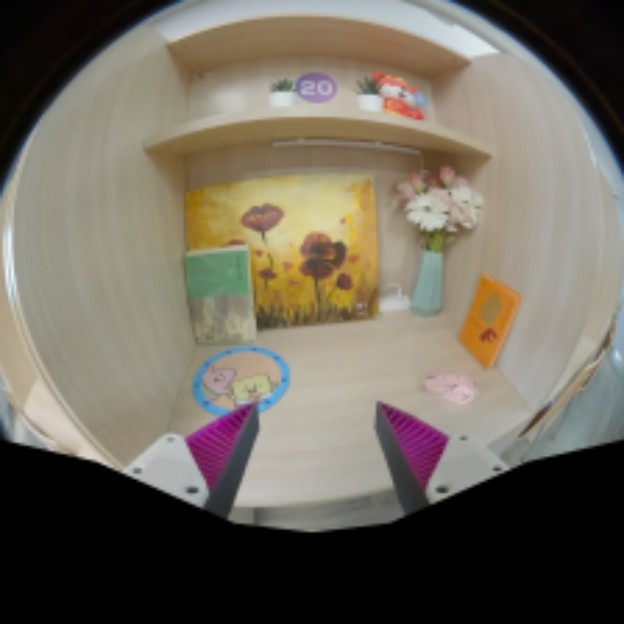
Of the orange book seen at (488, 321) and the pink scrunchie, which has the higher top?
the orange book
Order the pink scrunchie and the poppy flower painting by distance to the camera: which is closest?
the pink scrunchie
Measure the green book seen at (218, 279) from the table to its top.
22.4cm
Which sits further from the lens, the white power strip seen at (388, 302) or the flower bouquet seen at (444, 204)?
the white power strip
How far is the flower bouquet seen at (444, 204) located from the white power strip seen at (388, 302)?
33.5cm
